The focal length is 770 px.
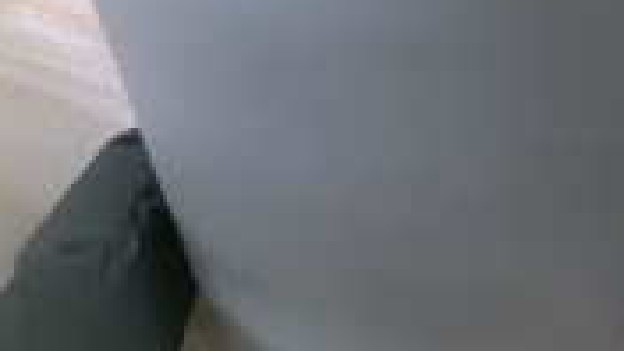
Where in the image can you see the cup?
[441, 58]

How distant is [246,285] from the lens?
0.073m

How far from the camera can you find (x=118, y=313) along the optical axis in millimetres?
75

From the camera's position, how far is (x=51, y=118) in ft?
0.404

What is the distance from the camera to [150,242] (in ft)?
0.263

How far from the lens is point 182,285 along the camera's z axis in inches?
3.46

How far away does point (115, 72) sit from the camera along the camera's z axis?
4.99 inches
